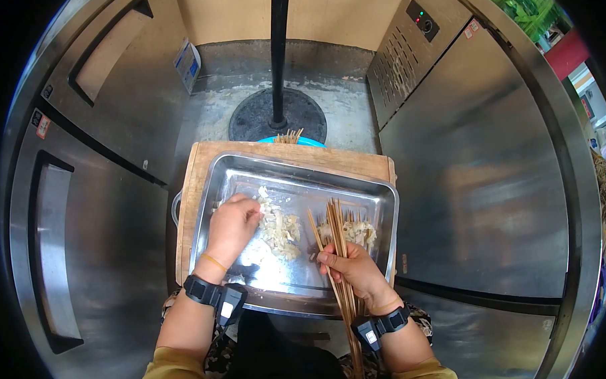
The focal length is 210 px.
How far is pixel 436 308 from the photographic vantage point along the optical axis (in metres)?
0.39

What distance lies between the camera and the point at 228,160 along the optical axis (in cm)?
40.4

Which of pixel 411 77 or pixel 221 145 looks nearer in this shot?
pixel 221 145

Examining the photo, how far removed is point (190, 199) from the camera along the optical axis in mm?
394

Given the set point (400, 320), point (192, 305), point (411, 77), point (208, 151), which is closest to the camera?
point (192, 305)

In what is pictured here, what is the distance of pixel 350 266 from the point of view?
11.53 inches

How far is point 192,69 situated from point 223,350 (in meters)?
0.89

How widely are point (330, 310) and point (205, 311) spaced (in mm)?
237

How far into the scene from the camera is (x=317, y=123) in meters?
0.84

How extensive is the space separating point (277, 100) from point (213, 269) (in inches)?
22.03

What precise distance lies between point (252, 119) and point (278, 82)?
0.28 m

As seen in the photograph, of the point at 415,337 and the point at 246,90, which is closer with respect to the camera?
the point at 415,337

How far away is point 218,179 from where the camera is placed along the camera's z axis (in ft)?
1.25

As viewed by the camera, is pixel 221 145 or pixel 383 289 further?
pixel 221 145

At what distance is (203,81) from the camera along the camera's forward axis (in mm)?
840

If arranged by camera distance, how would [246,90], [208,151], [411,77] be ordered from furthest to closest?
[246,90] > [411,77] > [208,151]

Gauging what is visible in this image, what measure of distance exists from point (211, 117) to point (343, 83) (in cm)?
66.7

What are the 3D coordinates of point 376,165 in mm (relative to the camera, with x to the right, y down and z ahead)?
(172, -59, 465)

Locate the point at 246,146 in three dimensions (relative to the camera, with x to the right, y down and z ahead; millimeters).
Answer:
(-126, -96, 439)

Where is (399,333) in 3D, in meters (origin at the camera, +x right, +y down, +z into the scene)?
(0.153, 0.228, 0.243)

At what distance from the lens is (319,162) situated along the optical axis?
1.467 ft

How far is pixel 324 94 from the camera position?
92.8 cm

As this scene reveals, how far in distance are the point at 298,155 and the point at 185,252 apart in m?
0.33
